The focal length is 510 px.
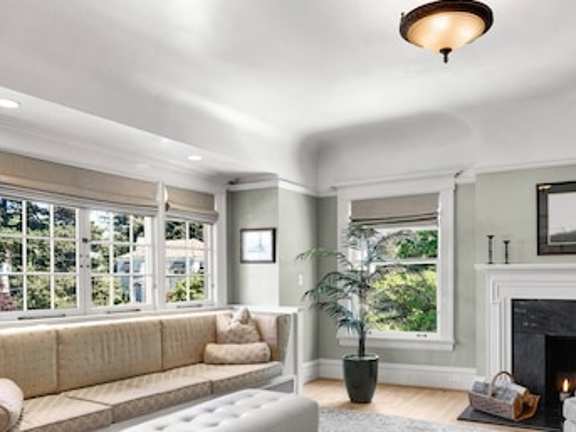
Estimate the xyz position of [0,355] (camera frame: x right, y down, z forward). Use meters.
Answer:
(-1.78, 0.88, 3.23)

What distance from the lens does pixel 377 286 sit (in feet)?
18.1

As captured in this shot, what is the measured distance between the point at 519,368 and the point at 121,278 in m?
3.72

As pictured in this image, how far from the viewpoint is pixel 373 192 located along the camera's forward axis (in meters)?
5.77

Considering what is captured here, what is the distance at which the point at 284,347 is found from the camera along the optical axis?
185 inches

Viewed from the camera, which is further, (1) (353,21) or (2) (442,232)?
(2) (442,232)

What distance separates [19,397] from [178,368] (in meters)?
1.53

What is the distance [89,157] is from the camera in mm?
4355

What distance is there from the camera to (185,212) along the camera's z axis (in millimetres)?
5266

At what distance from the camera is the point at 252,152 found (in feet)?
17.0

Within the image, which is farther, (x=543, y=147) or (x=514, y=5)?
(x=543, y=147)

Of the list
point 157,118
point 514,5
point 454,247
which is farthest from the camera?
point 454,247

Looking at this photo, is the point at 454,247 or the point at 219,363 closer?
the point at 219,363

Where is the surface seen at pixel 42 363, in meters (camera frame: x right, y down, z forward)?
(-1.62, 0.99, 3.43)

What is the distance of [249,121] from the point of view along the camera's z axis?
509 centimetres

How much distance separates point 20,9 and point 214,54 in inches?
45.8

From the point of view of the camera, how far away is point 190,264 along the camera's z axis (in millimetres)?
5346

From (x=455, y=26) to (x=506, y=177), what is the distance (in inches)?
101

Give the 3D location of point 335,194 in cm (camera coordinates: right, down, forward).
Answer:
(57, -24, 606)

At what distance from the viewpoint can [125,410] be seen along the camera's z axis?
3.22 metres

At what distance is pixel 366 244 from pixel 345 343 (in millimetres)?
1216

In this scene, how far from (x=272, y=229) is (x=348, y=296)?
107 cm

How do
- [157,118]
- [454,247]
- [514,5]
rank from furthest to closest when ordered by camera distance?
[454,247], [157,118], [514,5]
